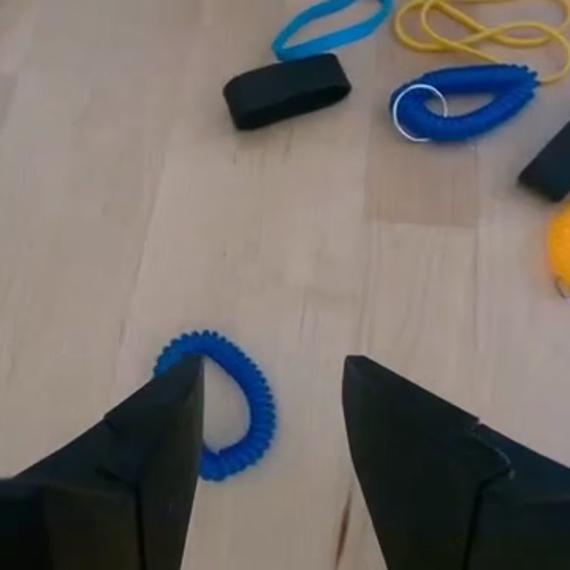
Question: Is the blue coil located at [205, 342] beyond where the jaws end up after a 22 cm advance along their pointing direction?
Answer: No.

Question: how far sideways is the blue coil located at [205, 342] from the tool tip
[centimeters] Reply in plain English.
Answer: I need to move sideways to line up with the blue coil located at [205, 342], and the move is 1.8 cm to the left.

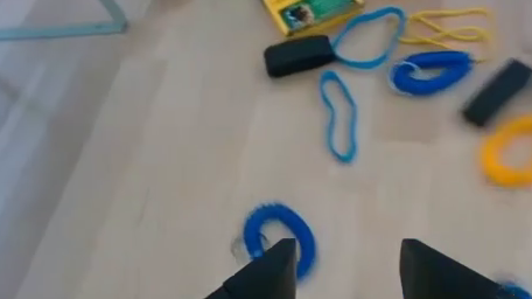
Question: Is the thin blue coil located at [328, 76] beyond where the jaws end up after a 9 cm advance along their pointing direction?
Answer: Yes.

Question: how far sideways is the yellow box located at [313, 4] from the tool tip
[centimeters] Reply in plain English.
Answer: I need to move sideways to line up with the yellow box located at [313, 4], and the move is 1.0 cm to the left.

